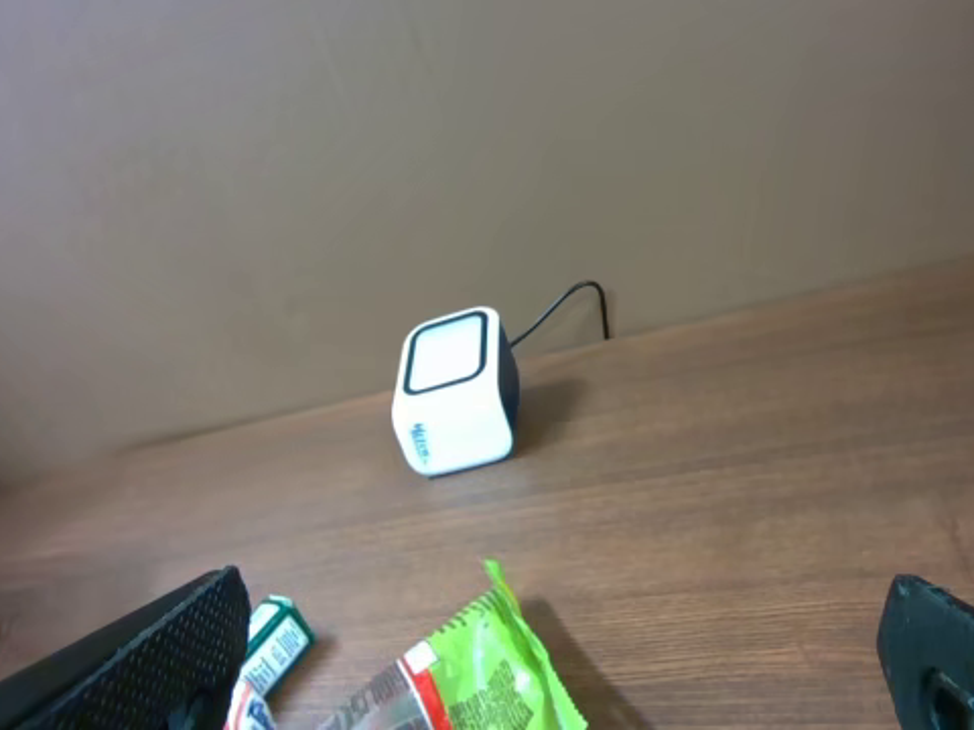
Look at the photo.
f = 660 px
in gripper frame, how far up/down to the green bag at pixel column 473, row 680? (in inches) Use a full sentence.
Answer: The up/down move of the end effector in its own frame that lines it up with the green bag at pixel column 473, row 680 is 6.8 in down.
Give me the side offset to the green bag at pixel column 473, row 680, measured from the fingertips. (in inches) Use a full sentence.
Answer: Measured sideways from the fingers, the position of the green bag at pixel column 473, row 680 is 1.6 in to the left.
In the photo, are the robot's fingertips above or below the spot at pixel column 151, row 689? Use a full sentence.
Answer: In the photo, the robot's fingertips are above the spot at pixel column 151, row 689.
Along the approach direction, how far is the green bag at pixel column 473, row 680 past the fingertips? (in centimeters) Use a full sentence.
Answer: For the fingertips to be even with the green bag at pixel column 473, row 680, the arm must advance 12.9 cm.
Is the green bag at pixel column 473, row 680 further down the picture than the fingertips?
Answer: Yes.
